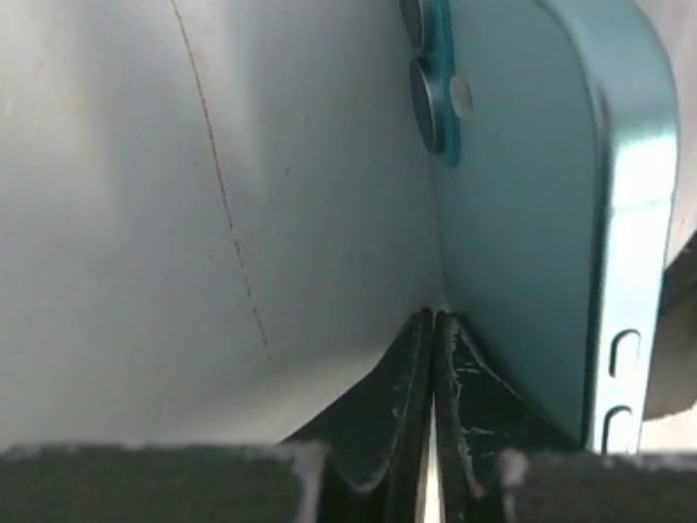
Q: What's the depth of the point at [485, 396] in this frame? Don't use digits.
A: Nine centimetres.
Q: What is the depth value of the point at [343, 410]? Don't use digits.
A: Nine centimetres.
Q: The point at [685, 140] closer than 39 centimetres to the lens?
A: Yes.
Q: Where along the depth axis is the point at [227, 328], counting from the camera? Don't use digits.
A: Twelve centimetres.
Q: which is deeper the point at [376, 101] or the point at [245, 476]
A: The point at [376, 101].
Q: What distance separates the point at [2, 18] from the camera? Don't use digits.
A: Eight centimetres.
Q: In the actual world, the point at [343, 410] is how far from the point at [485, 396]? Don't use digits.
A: Two centimetres.
